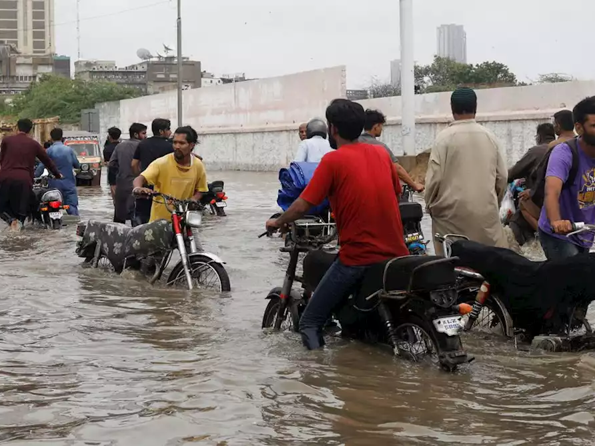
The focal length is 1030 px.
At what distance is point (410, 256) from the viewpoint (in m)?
5.84

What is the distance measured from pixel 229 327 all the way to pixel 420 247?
6.13 feet

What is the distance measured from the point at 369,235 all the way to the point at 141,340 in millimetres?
2179

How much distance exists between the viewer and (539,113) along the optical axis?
83.6ft

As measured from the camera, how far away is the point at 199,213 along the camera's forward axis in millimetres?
9399

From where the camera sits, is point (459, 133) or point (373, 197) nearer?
point (373, 197)

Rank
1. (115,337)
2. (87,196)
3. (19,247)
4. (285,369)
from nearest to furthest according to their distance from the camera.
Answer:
(285,369) < (115,337) < (19,247) < (87,196)

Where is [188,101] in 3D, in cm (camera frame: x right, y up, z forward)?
(-547, 613, 5215)

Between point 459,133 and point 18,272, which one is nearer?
point 459,133

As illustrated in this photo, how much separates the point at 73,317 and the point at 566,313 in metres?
4.02

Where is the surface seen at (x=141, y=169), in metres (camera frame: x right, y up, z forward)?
(-1.77, 0.62, 11.85)

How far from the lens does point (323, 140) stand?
11.3m

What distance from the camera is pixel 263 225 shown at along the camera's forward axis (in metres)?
16.5

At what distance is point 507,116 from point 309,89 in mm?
14136

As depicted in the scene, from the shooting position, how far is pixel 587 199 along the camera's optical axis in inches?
253

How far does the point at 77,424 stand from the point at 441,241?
3054 mm

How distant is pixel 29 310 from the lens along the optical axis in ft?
28.6

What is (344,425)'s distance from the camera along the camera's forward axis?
4940 millimetres

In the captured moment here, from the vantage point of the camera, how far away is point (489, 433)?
4.78 m

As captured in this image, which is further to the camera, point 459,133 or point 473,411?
point 459,133

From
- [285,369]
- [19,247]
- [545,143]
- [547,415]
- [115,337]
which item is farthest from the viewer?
[19,247]

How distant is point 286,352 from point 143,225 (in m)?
3.87

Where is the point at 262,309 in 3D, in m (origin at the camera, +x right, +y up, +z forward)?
(-0.29, -0.73, 8.67)
